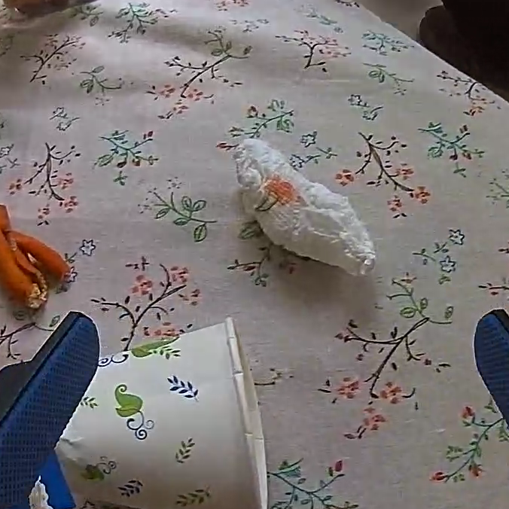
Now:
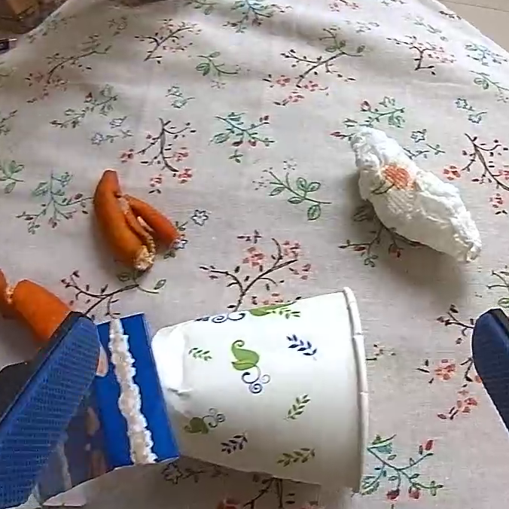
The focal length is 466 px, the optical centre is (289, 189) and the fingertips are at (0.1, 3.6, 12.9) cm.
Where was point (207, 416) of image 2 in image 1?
[99, 464]
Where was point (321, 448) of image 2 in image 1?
[215, 488]
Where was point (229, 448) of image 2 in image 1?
[127, 492]
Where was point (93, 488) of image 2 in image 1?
out of view
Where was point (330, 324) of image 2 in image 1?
[209, 362]
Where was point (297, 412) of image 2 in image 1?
[184, 456]
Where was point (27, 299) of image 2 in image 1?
out of view
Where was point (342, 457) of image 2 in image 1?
[237, 495]
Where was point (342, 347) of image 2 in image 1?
[222, 386]
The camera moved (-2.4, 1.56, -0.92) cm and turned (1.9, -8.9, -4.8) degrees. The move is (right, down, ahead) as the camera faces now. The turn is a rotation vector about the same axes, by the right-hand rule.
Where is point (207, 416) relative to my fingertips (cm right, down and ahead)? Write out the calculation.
Same point in image 1: (99, 464)
Lens distortion: too large to triangulate
Depth ≈ 14.7 cm
Right of the camera ≈ -2.9 cm
Down from the camera ≈ 7.9 cm
From the fingertips = (right, down, depth) - fingertips = (-2.9, 7.9, 14.7) - (0.1, 3.6, 12.9) = (-3.0, 4.3, 1.8) cm
Would closing now pinch that exact spot? no
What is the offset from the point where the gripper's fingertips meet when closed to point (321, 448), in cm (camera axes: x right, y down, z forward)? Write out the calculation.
Same point in image 1: (215, 488)
Lens distortion: too large to triangulate
Depth ≈ 14.1 cm
Right of the camera ≈ 1.1 cm
Down from the camera ≈ 8.8 cm
From the fingertips = (right, down, depth) - fingertips = (1.1, 8.8, 14.1) - (0.1, 3.6, 12.9) = (1.0, 5.2, 1.2) cm
Would closing now pinch that exact spot? no
